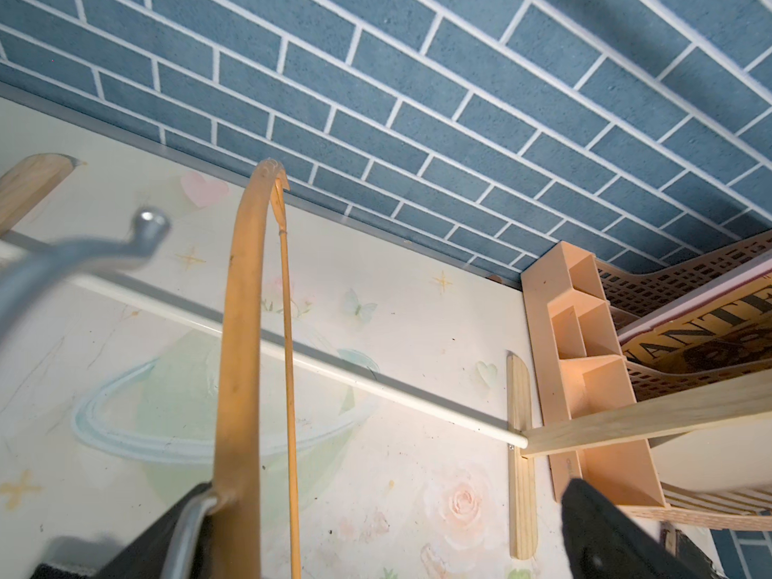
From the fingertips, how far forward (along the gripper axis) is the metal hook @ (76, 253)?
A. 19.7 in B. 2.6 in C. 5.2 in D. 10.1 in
D
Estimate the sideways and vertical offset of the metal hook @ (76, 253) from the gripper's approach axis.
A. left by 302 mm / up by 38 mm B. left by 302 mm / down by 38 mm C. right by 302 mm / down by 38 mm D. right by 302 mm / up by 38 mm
B
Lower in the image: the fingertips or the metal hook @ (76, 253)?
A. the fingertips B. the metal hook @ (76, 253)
A
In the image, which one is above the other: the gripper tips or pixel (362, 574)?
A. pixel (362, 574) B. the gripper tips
B
